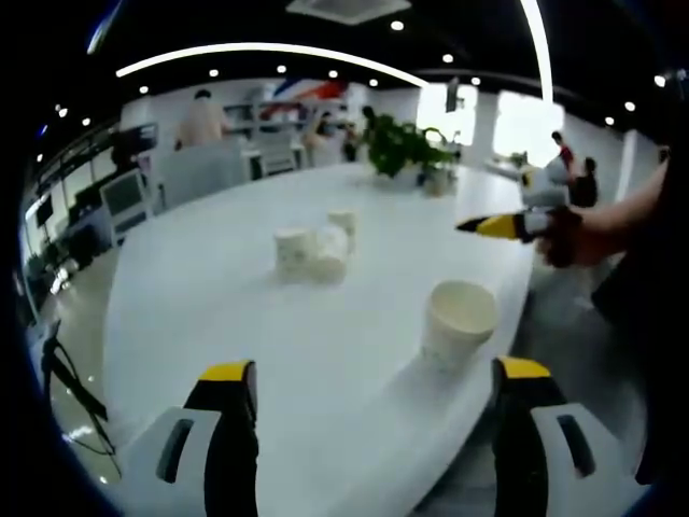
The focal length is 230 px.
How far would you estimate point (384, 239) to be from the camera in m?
0.514

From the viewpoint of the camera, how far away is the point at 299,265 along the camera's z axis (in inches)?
14.24

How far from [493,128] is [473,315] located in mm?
5464

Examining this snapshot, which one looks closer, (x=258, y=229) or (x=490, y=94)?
(x=258, y=229)

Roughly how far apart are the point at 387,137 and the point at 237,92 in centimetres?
487.7

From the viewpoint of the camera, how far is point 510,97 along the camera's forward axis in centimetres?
322.9

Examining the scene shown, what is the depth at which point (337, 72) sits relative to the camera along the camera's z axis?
4.326m

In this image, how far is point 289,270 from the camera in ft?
1.192

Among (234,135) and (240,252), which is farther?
(234,135)

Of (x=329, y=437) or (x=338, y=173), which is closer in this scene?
(x=329, y=437)

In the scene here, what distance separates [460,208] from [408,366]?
0.653 metres

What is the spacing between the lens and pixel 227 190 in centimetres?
91.4

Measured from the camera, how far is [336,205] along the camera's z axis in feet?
2.285

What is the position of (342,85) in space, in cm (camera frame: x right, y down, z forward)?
(-66.6, -468.7, 464.2)

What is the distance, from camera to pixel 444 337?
19.3 centimetres

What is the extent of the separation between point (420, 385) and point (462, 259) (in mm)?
309

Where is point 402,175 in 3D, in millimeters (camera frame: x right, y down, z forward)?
(135, -358, 862)

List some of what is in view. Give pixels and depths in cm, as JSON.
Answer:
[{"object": "white desk", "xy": [215, 291], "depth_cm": 33.7}]
